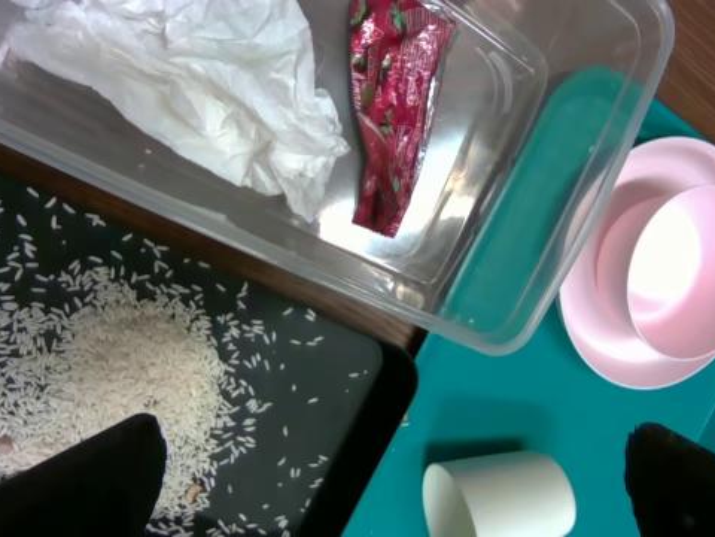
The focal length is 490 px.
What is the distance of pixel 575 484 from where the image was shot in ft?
1.23

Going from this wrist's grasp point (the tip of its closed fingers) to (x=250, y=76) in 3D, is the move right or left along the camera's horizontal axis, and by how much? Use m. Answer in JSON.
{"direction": "left", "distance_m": 0.060}

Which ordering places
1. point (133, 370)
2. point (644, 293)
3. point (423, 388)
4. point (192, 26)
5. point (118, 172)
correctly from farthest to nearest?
point (644, 293) → point (423, 388) → point (133, 370) → point (118, 172) → point (192, 26)

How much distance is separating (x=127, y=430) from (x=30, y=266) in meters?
0.23

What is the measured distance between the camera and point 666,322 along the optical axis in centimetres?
36.3

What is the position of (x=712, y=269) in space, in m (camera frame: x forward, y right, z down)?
(0.364, 0.286, 0.001)

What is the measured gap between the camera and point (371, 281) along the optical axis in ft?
1.02

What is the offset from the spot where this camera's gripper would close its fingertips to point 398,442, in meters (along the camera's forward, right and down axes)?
(0.241, 0.022, 0.087)

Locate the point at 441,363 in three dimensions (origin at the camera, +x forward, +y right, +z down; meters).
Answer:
(0.331, 0.059, 0.066)

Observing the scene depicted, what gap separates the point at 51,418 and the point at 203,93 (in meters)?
0.20

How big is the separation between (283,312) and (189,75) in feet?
0.46

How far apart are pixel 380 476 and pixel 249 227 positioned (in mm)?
193

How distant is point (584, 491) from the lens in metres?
0.38

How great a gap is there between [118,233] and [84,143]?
0.160 feet

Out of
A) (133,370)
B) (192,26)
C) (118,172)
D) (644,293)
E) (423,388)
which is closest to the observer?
(192,26)

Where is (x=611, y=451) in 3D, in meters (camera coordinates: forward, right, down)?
(0.378, 0.208, 0.150)

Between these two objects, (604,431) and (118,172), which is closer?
(118,172)

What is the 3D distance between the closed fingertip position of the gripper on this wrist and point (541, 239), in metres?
0.19

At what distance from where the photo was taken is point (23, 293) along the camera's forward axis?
0.27m

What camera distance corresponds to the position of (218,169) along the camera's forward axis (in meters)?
0.26

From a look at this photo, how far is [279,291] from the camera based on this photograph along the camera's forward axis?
0.993 feet

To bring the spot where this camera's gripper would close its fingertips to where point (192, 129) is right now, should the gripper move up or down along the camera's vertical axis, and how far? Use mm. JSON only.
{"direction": "up", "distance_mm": 104}

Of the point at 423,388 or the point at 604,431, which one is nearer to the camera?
the point at 423,388

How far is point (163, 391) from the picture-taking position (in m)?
0.29

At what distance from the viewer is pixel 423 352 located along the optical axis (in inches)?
12.81

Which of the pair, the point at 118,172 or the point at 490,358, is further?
the point at 490,358

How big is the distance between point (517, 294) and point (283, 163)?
5.50 inches
